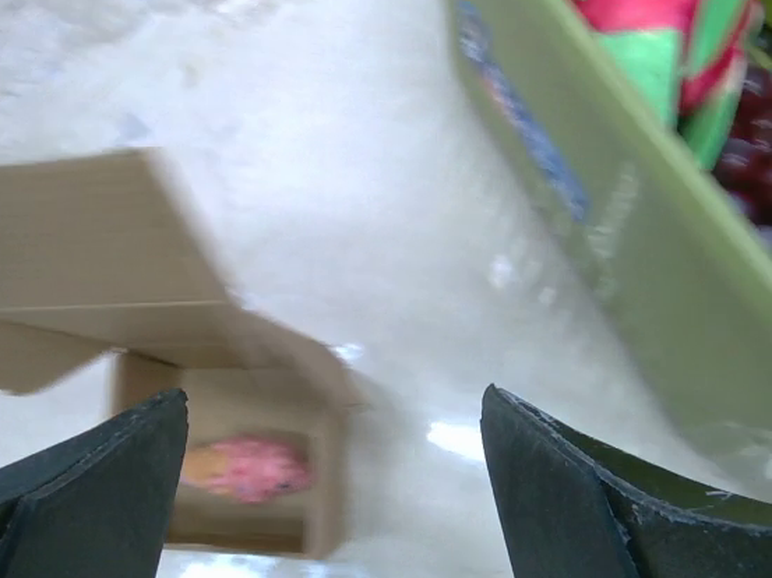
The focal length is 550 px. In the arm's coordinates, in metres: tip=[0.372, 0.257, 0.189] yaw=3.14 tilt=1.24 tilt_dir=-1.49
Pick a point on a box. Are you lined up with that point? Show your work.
Box: at (76, 261)
Going straight down, the gripper lands at: (405, 468)
Offset right in the image ~ -0.070 m
Offset up in the image ~ 0.039 m
Image right, in the arm's axes = (cos(yaw), sin(yaw)) = (cos(3.14), sin(3.14)) = (-1.000, 0.002)
Image up, in the arm's axes = (-sin(yaw), cos(yaw)) = (-0.002, -1.000)
Move = offset right * image right + offset up * image up = -0.070 * (-1.000, 0.002) + 0.039 * (-0.002, -1.000) = (0.070, -0.039) m
Goal = tip + move = (0.372, 0.257) + (0.070, -0.039) = (0.442, 0.218) m
Distance to move = sqrt(0.070**2 + (-0.039)**2) = 0.080 m
Lined up (within 0.02 m)? 0.080 >= 0.02, so no
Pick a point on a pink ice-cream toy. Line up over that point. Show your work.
Pink ice-cream toy: at (246, 468)
Going straight down, the gripper lands at: (405, 468)
Offset right in the image ~ -0.077 m
Offset up in the image ~ -0.002 m
Image right, in the arm's axes = (cos(yaw), sin(yaw)) = (cos(3.14), sin(3.14)) = (-1.000, 0.002)
Image up, in the arm's axes = (-sin(yaw), cos(yaw)) = (-0.002, -1.000)
Move = offset right * image right + offset up * image up = -0.077 * (-1.000, 0.002) + (-0.002) * (-0.002, -1.000) = (0.077, 0.002) m
Goal = tip + move = (0.372, 0.257) + (0.077, 0.002) = (0.449, 0.259) m
Distance to move = sqrt(0.077**2 + 0.002**2) = 0.077 m
Already lined up (within 0.02 m)? 0.077 >= 0.02, so no
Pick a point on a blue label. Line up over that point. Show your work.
Blue label: at (475, 45)
Going straight down, the gripper lands at: (405, 468)
Offset right in the image ~ 0.056 m
Offset up in the image ~ 0.195 m
Image right, in the arm's axes = (cos(yaw), sin(yaw)) = (cos(3.14), sin(3.14)) = (-1.000, 0.002)
Image up, in the arm's axes = (-sin(yaw), cos(yaw)) = (-0.002, -1.000)
Move = offset right * image right + offset up * image up = 0.056 * (-1.000, 0.002) + 0.195 * (-0.002, -1.000) = (-0.056, -0.195) m
Goal = tip + move = (0.372, 0.257) + (-0.056, -0.195) = (0.316, 0.062) m
Distance to move = sqrt((-0.056)**2 + (-0.195)**2) = 0.203 m
Already lined up (within 0.02 m)? 0.203 >= 0.02, so no
